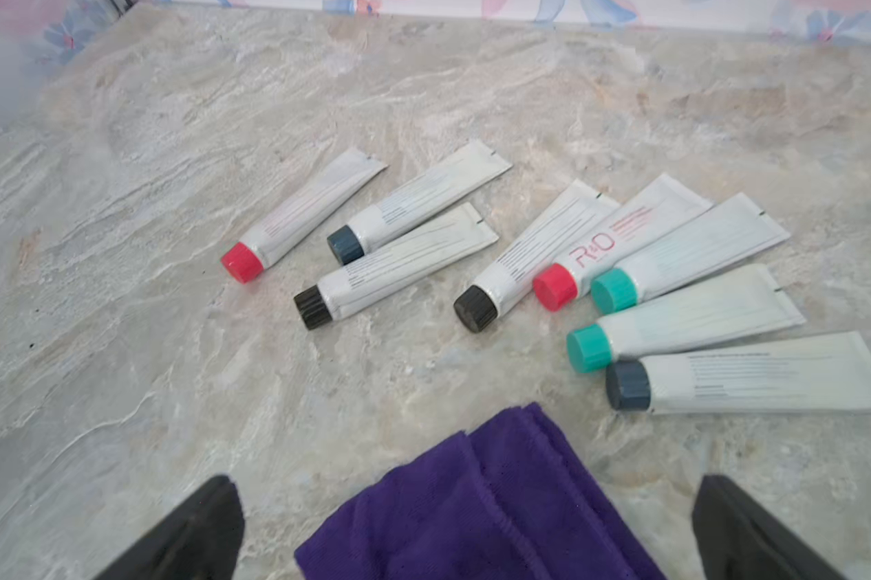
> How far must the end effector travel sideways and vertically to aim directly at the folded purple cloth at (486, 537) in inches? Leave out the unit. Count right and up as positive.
[0.1, -6.6]
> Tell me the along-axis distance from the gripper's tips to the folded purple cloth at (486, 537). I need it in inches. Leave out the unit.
3.9
